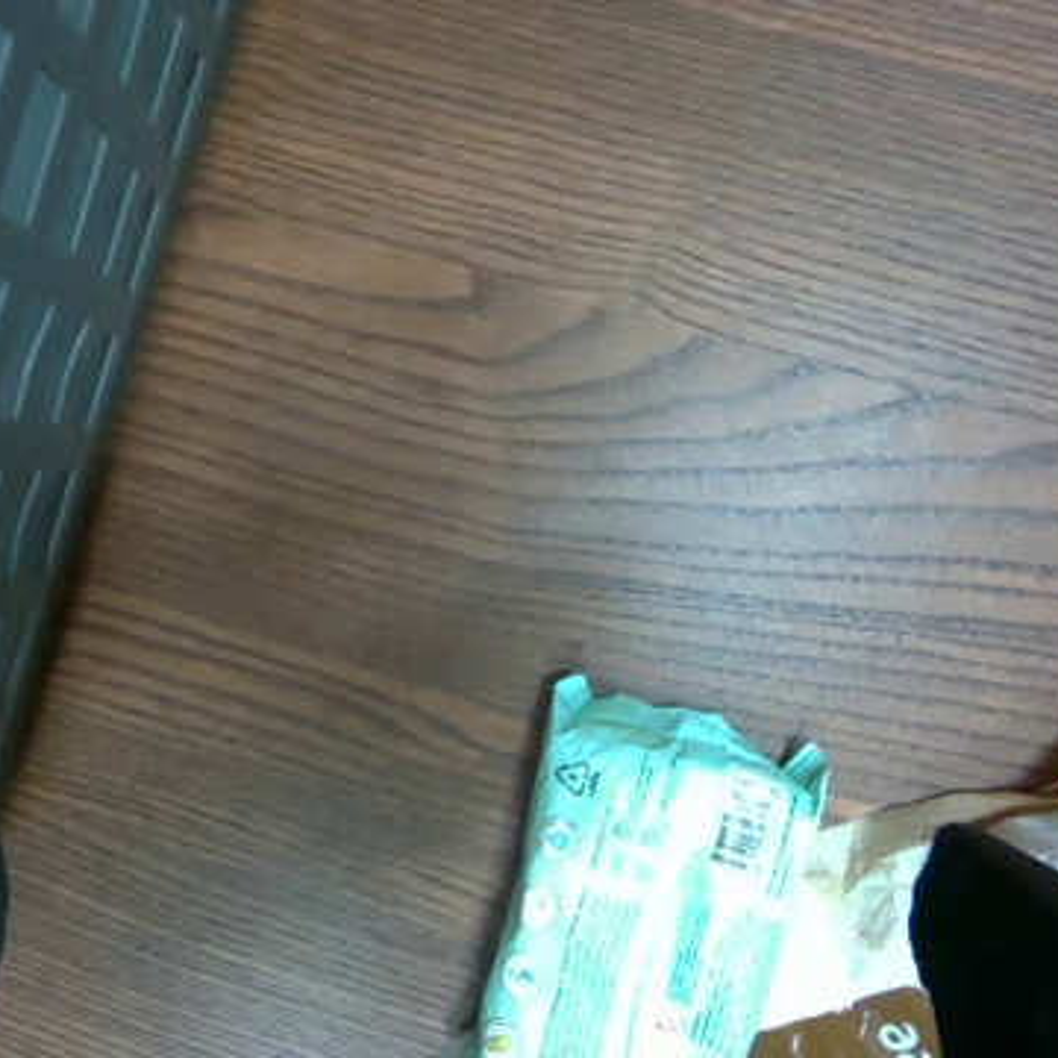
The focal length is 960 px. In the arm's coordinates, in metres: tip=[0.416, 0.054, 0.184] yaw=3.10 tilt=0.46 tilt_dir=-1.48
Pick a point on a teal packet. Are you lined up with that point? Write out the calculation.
Teal packet: at (671, 824)
Going straight down, the gripper lands at: (481, 646)
Error right in the picture ≈ 0.053 m
Error up in the picture ≈ -0.044 m
Picture right, in the arm's axes = (cos(yaw), sin(yaw)) = (cos(3.10), sin(3.10)) = (-0.999, 0.042)
Picture up, in the arm's axes = (-sin(yaw), cos(yaw)) = (-0.042, -0.999)
Move = error right · picture right + error up · picture up = 0.053 · (-0.999, 0.042) + (-0.044) · (-0.042, -0.999) = (-0.051, 0.046) m
New position = tip + move = (0.416, 0.054) + (-0.051, 0.046) = (0.365, 0.100) m
Distance to move = √((-0.051)² + 0.046²) = 0.069 m
Lined up (within 0.02 m)? 0.069 ≥ 0.02, so no
